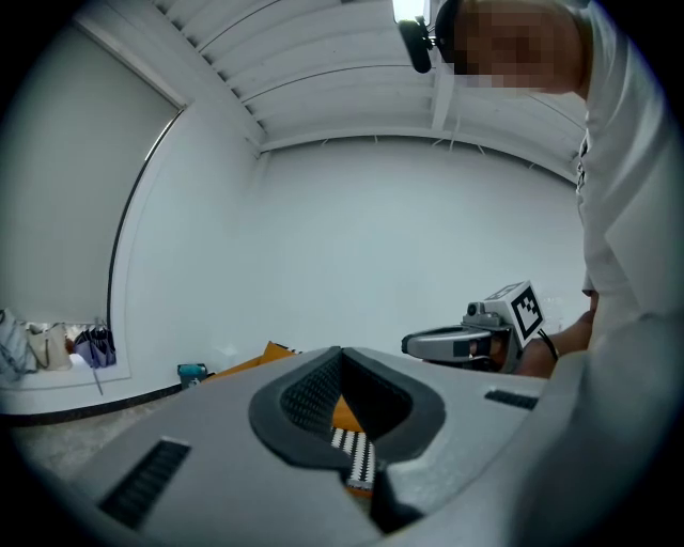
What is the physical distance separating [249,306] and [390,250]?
141.7cm

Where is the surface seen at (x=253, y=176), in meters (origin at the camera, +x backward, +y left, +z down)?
(-1.665, 1.099, -1.186)

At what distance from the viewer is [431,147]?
1.36 metres

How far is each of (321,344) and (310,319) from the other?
22.3 cm

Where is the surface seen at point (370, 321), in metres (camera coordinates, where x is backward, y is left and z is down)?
(-1.220, -0.212, 0.377)

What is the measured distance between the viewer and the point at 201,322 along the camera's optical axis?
4.007ft

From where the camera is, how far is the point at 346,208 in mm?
1421

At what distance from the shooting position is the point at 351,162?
1500 millimetres

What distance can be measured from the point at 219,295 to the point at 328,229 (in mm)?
1323

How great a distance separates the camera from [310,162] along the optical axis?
160.1 cm

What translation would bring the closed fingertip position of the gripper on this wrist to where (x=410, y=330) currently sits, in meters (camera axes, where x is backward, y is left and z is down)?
(-1.038, -0.513, 0.392)

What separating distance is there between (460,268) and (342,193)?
124.1cm

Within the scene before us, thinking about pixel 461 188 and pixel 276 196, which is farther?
pixel 276 196

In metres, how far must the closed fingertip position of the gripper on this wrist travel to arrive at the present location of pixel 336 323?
1.21

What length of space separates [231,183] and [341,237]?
53.30 inches

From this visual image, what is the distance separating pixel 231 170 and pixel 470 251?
8.053ft

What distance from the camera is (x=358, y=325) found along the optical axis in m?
1.23

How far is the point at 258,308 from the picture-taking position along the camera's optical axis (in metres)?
1.42

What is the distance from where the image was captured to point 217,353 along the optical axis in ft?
4.39

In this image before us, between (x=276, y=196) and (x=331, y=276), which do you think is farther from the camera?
(x=276, y=196)

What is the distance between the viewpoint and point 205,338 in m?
1.25

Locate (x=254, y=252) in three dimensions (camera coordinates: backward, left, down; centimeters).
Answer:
(-153.2, 90.7, -20.9)

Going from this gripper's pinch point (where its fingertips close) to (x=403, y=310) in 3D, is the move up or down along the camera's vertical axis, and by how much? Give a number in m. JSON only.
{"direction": "down", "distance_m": 0.237}

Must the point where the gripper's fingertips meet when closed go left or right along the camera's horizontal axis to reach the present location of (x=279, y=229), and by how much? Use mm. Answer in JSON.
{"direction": "left", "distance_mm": 645}
